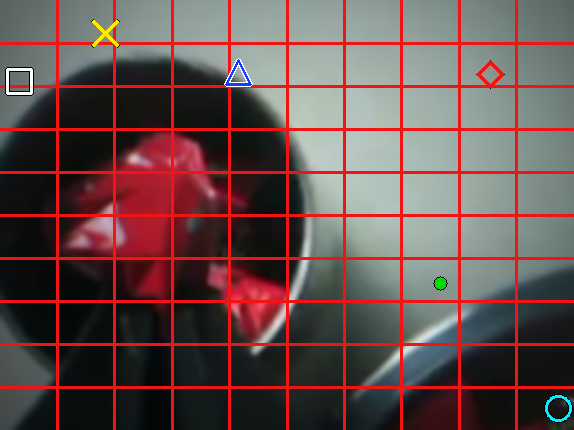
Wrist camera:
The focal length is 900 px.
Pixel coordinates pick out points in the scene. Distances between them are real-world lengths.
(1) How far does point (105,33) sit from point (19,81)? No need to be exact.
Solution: About 30 mm.
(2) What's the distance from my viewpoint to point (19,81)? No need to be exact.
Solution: About 260 mm.
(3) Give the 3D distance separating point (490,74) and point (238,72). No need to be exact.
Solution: About 68 mm.
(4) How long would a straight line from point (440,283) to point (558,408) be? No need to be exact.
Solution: About 38 mm.
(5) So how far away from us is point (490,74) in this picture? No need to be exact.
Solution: About 253 mm.
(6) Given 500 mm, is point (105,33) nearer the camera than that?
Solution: Yep.
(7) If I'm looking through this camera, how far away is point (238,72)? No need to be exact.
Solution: About 257 mm.
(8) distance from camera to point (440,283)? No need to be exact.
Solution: About 244 mm.
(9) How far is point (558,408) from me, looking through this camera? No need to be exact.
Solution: About 232 mm.
